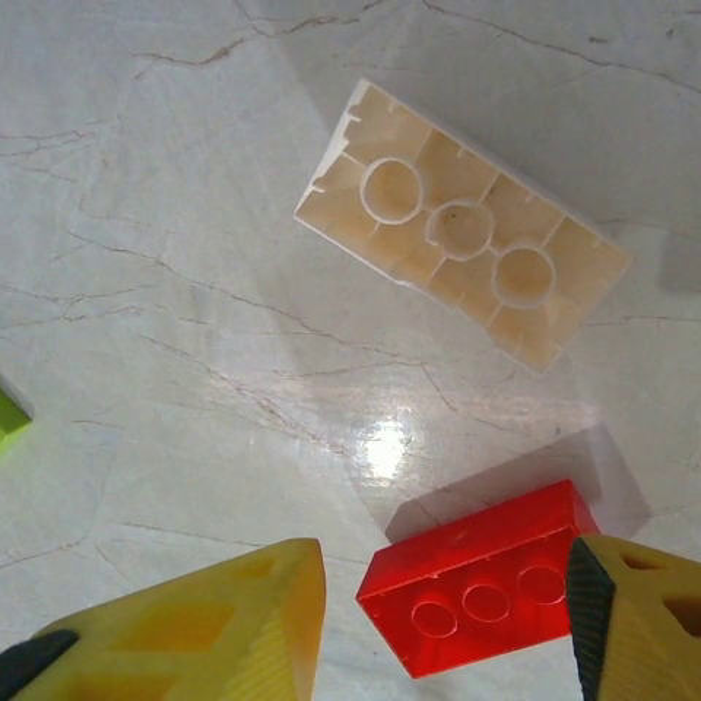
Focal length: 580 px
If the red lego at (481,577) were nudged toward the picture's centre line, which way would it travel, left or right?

Left

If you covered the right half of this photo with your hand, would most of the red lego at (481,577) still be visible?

No

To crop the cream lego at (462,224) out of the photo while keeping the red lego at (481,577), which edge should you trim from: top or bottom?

Top

